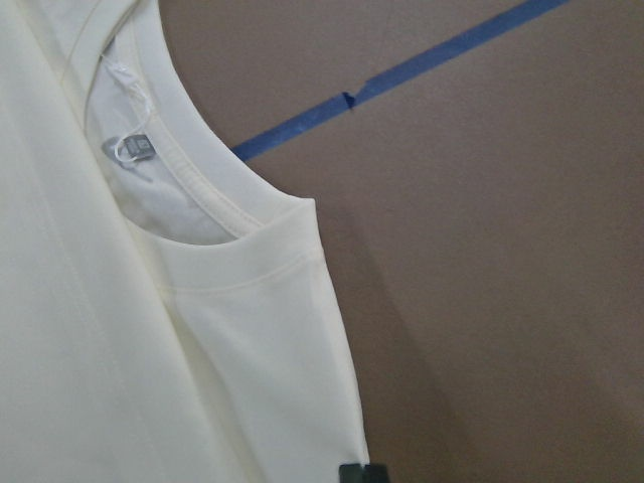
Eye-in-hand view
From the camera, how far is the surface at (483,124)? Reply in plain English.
Around 20.3 cm.
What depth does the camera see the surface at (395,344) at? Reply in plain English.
The depth is 18.6 cm.
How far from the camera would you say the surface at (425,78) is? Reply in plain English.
Maybe 21.5 cm.
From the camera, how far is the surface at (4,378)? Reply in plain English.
The depth is 21.7 cm.
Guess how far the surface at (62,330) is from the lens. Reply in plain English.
Approximately 21.7 cm.
